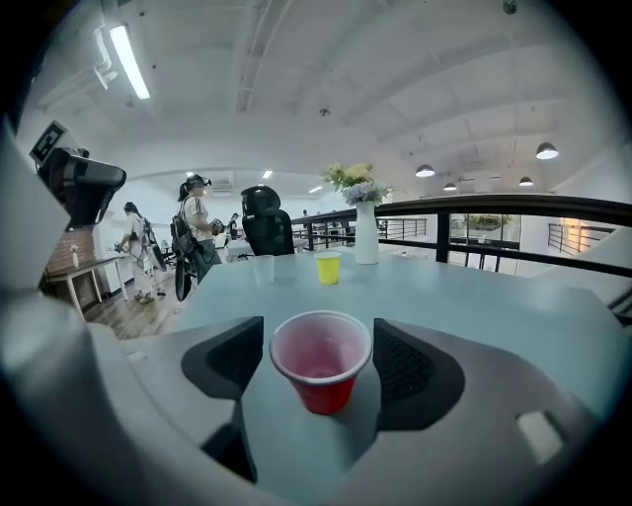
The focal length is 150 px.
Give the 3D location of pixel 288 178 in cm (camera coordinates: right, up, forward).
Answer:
(-93.6, 231.9, 460.6)

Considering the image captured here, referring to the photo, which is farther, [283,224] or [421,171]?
[421,171]

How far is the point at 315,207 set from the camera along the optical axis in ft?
17.167

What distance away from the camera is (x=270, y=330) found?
220mm

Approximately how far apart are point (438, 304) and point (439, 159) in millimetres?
5823

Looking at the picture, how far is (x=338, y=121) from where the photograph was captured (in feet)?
10.227

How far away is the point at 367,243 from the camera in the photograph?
0.548 meters

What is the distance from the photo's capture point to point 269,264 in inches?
16.77

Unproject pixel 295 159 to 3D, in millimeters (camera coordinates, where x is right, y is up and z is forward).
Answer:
(-482, 2001, 3044)

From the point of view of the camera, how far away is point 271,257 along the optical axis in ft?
1.425

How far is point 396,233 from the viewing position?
497.1 cm

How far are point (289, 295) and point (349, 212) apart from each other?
0.948 m

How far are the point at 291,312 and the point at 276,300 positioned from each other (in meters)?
0.066

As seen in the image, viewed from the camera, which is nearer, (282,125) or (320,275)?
(320,275)

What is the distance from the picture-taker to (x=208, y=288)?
0.391 meters

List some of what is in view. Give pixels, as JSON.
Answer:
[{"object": "red cup", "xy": [321, 371]}]

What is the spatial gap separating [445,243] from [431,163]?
214.03 inches

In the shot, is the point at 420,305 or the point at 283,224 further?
the point at 283,224
